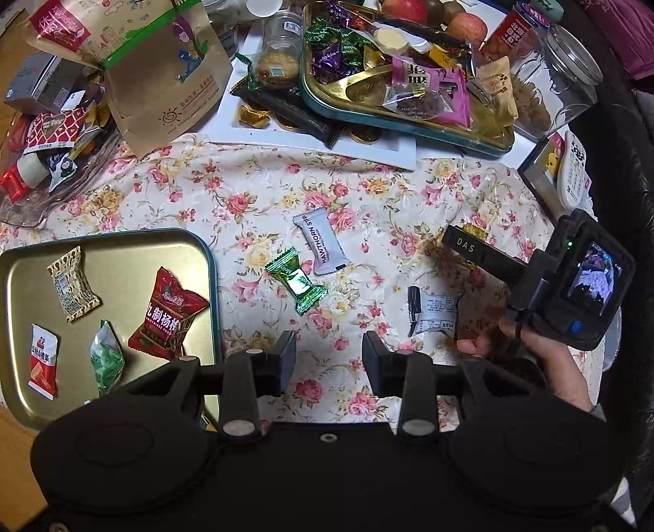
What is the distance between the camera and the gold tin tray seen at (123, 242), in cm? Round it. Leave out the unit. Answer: 25
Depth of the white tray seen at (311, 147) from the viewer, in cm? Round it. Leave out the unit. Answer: 29
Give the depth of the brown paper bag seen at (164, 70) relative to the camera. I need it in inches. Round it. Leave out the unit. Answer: 9
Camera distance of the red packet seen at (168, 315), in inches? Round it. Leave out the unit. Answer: 9
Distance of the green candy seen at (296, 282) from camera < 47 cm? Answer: Yes.
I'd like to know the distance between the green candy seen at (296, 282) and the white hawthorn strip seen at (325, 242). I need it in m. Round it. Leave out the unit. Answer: 0.05
